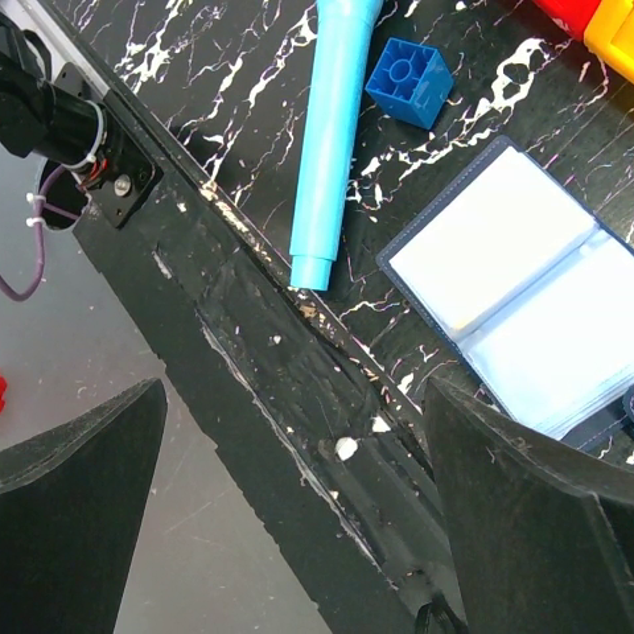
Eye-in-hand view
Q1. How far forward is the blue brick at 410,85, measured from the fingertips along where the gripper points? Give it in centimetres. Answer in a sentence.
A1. Only counting the approach direction, the blue brick at 410,85 is forward of the fingertip plane by 21.5 centimetres.

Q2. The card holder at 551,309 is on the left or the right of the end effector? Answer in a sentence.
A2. The side of the gripper that the card holder at 551,309 is on is the right.

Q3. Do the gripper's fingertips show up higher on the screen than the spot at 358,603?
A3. Yes.

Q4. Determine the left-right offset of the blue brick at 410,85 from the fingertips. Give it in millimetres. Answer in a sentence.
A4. Laterally, the blue brick at 410,85 lies away from the gripper tips by 66 millimetres to the right.

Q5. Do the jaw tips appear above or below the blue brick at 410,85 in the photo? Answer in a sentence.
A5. In the photo, the jaw tips are below the blue brick at 410,85.

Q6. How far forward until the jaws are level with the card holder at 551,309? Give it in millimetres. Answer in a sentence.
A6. In the pointing direction, the distance still to close between the jaws and the card holder at 551,309 is 101 millimetres.

